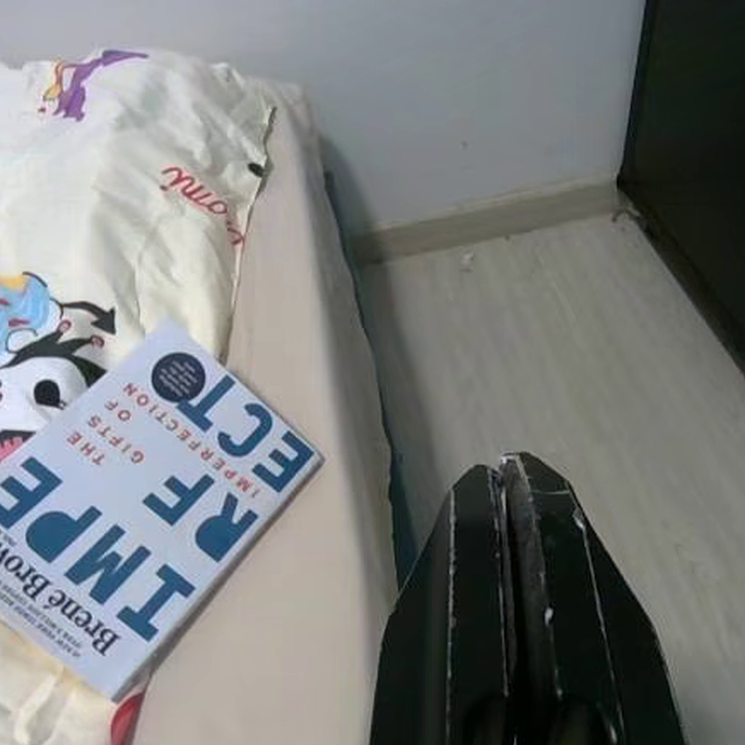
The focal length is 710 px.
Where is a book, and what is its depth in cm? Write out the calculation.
Position in the image: (111, 504)
Opposite edges: (11, 625), (231, 373)
Size in pixels = sqrt((231 - 11)^2 + (625 - 373)^2) = 335 px
True size: about 20.2 cm
Depth = focal length * true size / size in pixels = 710 * 20.2 / 335 = 42.8 cm
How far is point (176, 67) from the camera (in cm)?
75.5
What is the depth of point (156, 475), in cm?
46.4
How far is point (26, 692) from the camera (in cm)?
41.3
